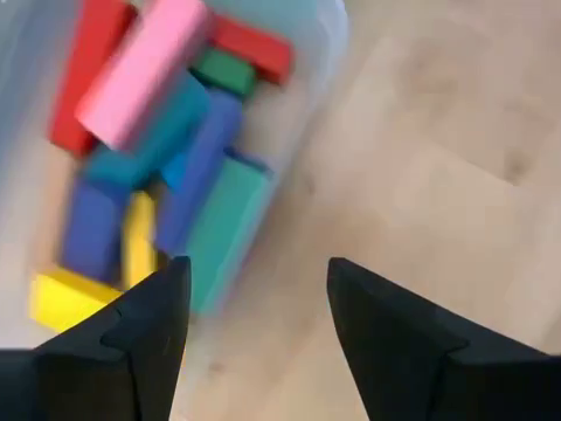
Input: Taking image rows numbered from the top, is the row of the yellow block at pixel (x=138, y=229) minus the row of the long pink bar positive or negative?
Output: positive
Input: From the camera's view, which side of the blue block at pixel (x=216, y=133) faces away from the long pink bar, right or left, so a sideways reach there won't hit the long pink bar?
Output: right
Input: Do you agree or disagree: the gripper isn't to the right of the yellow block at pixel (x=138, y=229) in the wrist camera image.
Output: disagree
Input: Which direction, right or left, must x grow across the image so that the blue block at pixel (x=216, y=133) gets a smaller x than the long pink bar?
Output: left
